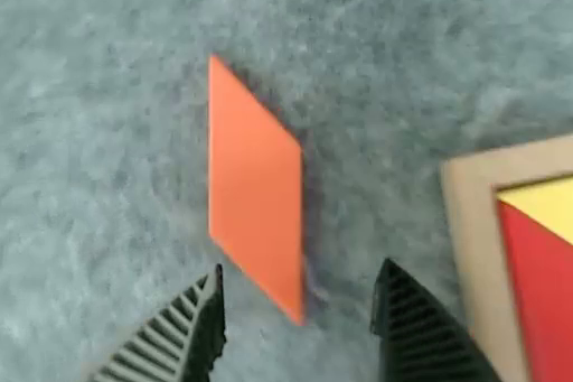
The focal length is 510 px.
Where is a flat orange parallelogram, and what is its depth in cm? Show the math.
Location: (253, 186)
Edge pixels: (207, 191), (302, 188)
Size in the image = √((302 − 207)² + (191 − 188)²) = 95 px
True size ≈ 2.8 cm
Distance from the camera = focal length × true size ÷ size in the image = 510 × 2.8 ÷ 95 = 15.0 cm
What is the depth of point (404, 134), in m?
0.149
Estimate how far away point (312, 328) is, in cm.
15.2
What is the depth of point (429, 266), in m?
0.152
